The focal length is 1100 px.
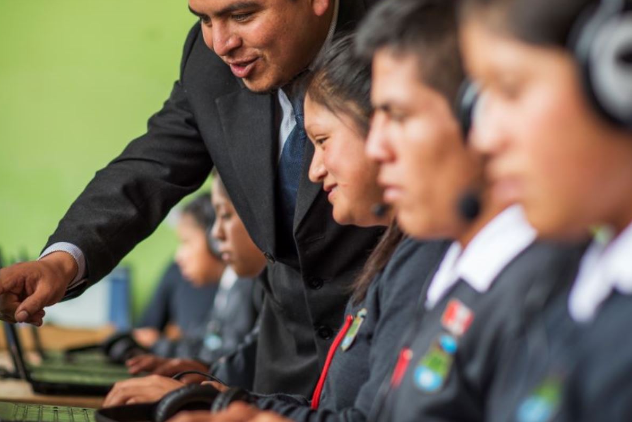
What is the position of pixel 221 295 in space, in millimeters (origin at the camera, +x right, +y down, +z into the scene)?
(-366, 326, 4244)

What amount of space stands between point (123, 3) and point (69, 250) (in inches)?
114

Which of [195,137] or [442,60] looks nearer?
[442,60]

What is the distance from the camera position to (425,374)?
1086 millimetres

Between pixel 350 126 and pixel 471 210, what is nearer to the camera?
pixel 471 210

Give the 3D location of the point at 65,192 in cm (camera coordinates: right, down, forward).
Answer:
(-107, -8, 464)

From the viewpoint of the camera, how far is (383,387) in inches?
50.6

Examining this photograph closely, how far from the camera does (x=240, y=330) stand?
135 inches

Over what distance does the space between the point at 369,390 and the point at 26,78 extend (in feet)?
11.7

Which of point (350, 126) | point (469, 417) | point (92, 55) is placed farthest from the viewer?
point (92, 55)

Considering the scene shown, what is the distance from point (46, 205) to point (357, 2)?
286 cm

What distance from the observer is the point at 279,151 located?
207 centimetres

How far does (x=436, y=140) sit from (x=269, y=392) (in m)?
1.09

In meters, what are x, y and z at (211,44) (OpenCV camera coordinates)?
(-0.20, -0.31, 2.06)

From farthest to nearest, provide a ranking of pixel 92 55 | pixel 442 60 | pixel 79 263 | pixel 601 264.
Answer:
pixel 92 55 → pixel 79 263 → pixel 442 60 → pixel 601 264

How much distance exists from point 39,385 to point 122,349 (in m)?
0.64

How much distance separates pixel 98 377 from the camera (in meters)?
2.81

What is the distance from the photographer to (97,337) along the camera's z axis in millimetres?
4387

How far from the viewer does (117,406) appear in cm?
144

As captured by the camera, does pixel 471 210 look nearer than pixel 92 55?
Yes

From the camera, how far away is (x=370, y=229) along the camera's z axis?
75.4 inches

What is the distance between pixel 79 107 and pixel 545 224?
399 centimetres

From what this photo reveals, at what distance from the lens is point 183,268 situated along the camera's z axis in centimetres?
452
